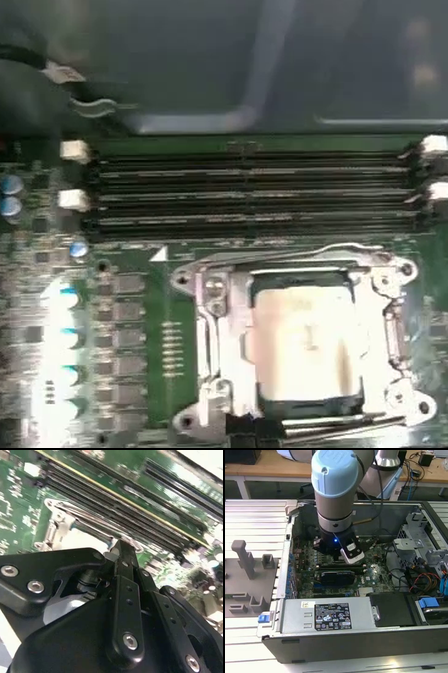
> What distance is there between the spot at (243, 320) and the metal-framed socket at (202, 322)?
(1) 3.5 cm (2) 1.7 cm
2
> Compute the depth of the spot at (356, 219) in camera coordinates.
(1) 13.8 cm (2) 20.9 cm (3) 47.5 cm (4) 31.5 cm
2
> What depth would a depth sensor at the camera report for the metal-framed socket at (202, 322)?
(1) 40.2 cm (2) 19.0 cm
2
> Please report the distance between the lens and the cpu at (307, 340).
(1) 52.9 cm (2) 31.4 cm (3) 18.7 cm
3
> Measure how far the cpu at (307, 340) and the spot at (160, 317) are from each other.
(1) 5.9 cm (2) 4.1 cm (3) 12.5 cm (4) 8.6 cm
1
